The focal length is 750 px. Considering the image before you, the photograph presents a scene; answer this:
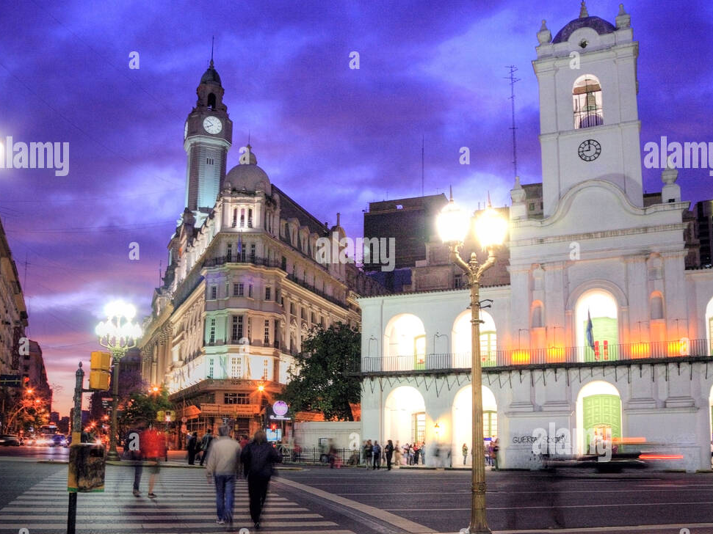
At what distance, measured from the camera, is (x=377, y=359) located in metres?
45.6

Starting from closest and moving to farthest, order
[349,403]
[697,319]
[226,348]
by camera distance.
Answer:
[697,319], [349,403], [226,348]

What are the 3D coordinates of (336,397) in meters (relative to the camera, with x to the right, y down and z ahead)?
(-1.37, 9.06, 51.69)

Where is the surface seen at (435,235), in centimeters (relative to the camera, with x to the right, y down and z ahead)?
(674, -271, 6401)

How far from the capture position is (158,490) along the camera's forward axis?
21.0m

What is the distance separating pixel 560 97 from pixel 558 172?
180 inches

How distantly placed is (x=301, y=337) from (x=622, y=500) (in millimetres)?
53388

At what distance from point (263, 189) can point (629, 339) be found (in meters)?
38.8

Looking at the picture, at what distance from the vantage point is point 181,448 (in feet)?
258

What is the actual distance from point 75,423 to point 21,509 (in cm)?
1965

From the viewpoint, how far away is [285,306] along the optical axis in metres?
69.5

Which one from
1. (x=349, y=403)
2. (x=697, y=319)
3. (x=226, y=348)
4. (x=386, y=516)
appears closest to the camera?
(x=386, y=516)

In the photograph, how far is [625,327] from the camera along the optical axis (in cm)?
3995

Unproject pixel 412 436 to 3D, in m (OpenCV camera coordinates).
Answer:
(3.40, 10.32, 45.54)

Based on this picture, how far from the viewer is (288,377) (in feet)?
223

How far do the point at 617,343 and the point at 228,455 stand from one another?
31.3 m

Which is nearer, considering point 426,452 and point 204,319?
point 426,452

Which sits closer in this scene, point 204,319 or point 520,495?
point 520,495

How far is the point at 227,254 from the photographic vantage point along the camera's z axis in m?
66.2

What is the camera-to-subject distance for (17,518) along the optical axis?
13.5m

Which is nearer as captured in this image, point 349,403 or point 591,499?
point 591,499

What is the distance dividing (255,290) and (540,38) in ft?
106

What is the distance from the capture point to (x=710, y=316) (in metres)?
40.1
